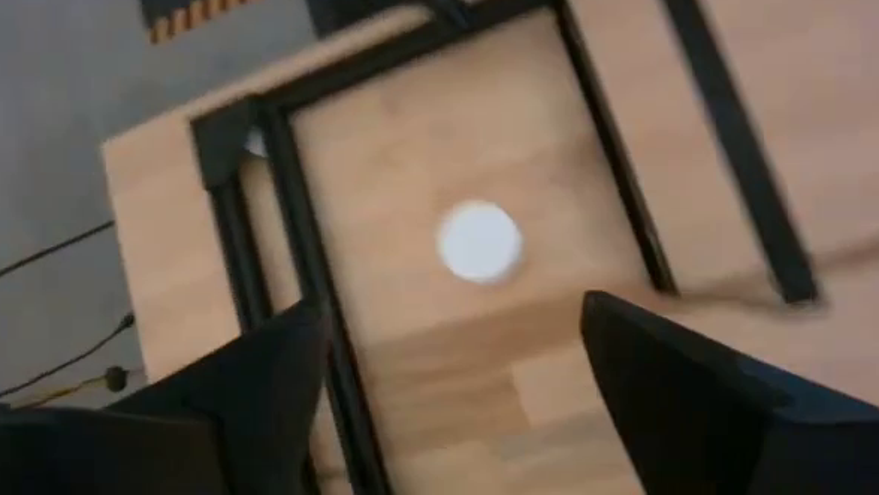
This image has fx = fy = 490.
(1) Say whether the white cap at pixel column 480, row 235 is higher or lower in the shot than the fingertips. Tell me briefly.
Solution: In the shot, the white cap at pixel column 480, row 235 appears higher than the fingertips.
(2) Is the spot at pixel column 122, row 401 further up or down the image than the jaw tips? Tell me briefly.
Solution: The spot at pixel column 122, row 401 is further down in the image.
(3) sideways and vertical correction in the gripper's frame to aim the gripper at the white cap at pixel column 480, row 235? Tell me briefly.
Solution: You'd move 0.04 meters right and 0.06 meters down.
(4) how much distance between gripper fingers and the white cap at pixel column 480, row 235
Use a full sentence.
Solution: The white cap at pixel column 480, row 235 sits 0.22 meters from the gripper's fingertips.
